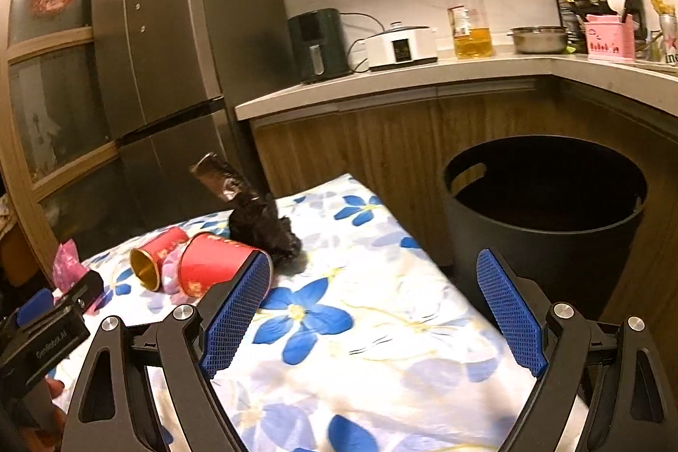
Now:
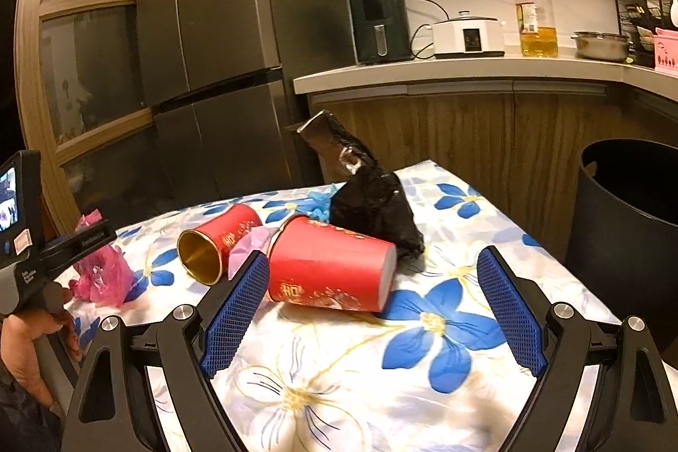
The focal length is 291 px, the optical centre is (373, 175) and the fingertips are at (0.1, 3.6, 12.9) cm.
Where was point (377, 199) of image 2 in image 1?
[253, 217]
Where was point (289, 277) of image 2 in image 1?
[192, 277]
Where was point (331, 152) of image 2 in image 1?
[216, 184]
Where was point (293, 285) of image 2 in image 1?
[195, 283]
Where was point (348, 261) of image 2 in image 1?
[229, 264]
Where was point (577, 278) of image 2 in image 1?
[445, 276]
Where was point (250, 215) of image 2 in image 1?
[181, 234]
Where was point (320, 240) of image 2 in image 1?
[213, 250]
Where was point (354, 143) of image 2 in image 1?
[235, 175]
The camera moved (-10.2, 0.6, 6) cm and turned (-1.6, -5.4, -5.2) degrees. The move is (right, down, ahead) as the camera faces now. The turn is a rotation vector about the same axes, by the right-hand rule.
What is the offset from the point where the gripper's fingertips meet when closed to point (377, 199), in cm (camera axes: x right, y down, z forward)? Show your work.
In image 1: (253, 217)
Lens distortion: too large to triangulate
Depth by eye ≈ 22.7 cm
Right of the camera = (x - centre x) × depth / focal length = (377 - 373) × 22.7 / 291 = 0.3 cm
Down from the camera = (y - centre y) × depth / focal length = (199 - 175) × 22.7 / 291 = 1.9 cm
From the fingertips = (right, down, depth) - fingertips = (0.3, 1.9, 22.7) - (0.1, 3.6, 12.9) = (0.2, -1.7, 9.8) cm
Would the fingertips close on that exact spot? no
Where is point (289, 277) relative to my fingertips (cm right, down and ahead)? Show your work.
In image 1: (192, 277)
Lens distortion: too large to triangulate
Depth by eye ≈ 18.6 cm
Right of the camera ≈ -5.8 cm
Down from the camera ≈ 7.0 cm
From the fingertips = (right, down, depth) - fingertips = (-5.8, 7.0, 18.6) - (0.1, 3.6, 12.9) = (-5.9, 3.4, 5.7) cm
Would the fingertips close on that exact spot? no
